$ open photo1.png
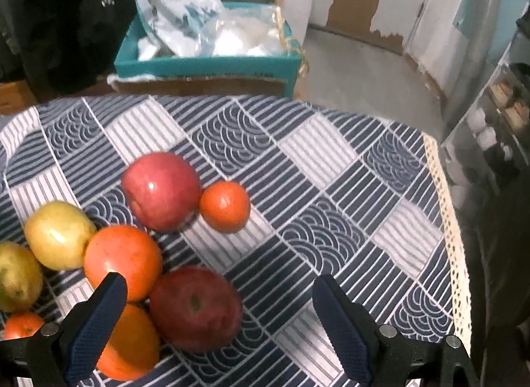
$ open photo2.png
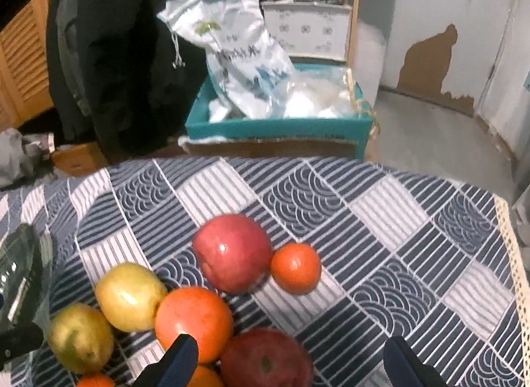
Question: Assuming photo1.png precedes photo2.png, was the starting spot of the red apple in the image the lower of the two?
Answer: No

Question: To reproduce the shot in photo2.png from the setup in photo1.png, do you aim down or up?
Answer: Up

